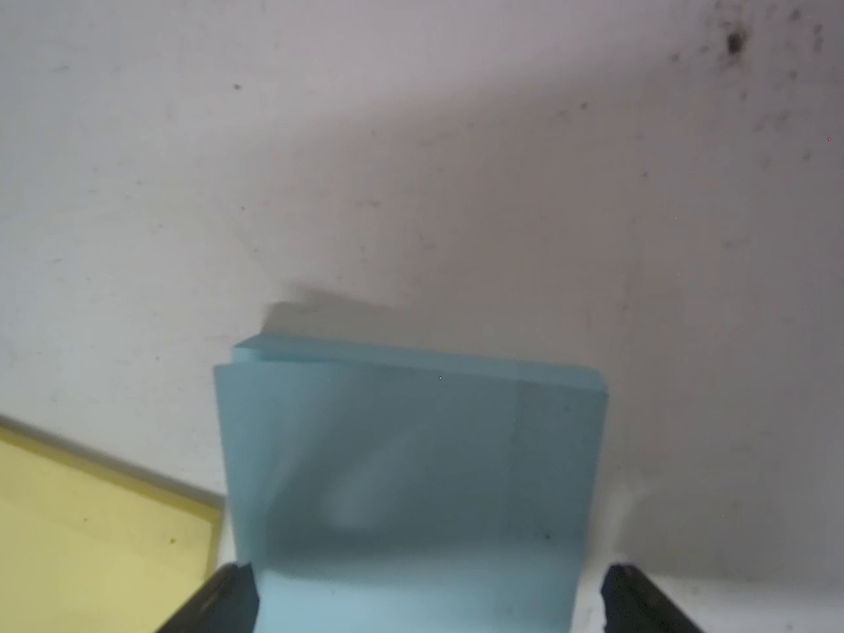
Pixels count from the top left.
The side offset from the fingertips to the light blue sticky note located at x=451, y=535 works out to 7 millimeters right.
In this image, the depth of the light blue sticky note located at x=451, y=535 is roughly 97 millimeters.
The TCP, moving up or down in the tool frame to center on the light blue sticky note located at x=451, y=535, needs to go 8 millimeters up.
